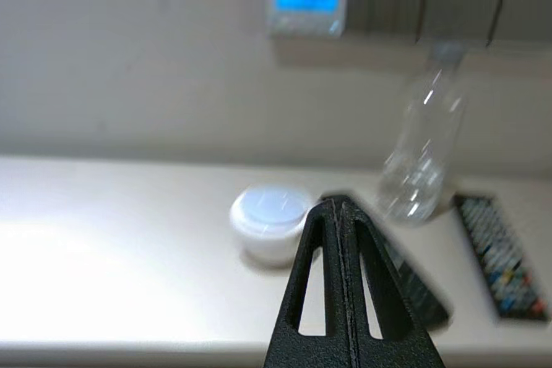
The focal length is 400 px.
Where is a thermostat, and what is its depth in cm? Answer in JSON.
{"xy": [297, 17], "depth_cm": 43.7}
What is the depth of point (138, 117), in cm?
52.5
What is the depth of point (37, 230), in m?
0.423
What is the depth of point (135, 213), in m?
0.452
